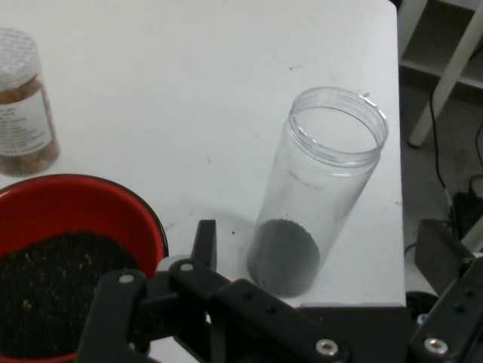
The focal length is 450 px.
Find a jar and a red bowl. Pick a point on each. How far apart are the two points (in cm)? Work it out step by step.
Jar: at (334, 135), depth ≈ 30.4 cm
Red bowl: at (44, 207), depth ≈ 37.6 cm
Offset across the image ≈ 22.9 cm
Depth offset = 37.6 - 30.4 = 7.2 cm
Total distance = √(offset across the image² + depth offset²) = √(22.9² + 7.2²) = 24.0 cm
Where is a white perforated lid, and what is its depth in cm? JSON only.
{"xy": [19, 57], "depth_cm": 37.1}
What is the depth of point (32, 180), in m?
0.36
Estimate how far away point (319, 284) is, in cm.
40.9
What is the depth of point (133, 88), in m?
0.55
